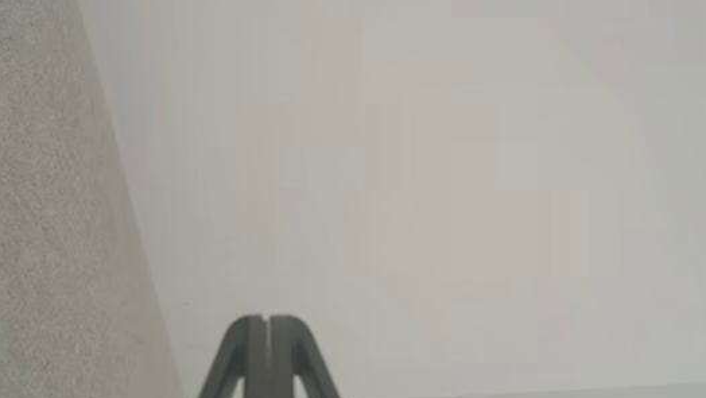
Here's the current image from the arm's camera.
For the point at 2,97 and the point at 128,362, whose distance to the camera is larger?
Options: the point at 128,362 | the point at 2,97
the point at 128,362

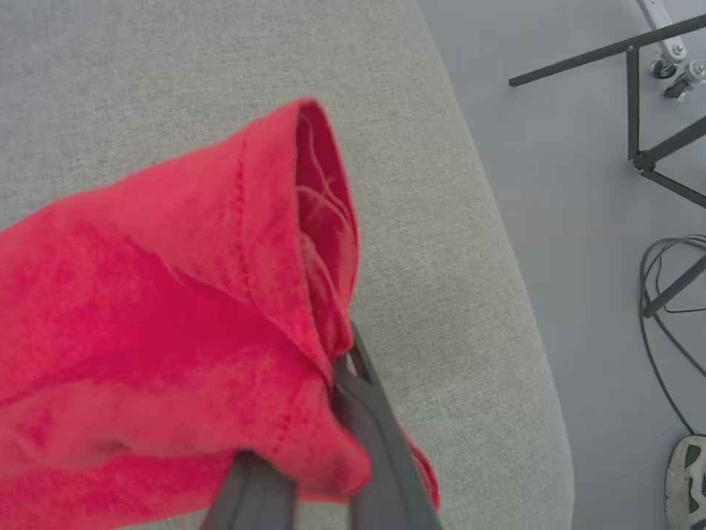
For the point at 667,262 and the point at 498,341, whose distance to the camera is larger?
Options: the point at 667,262 | the point at 498,341
the point at 667,262

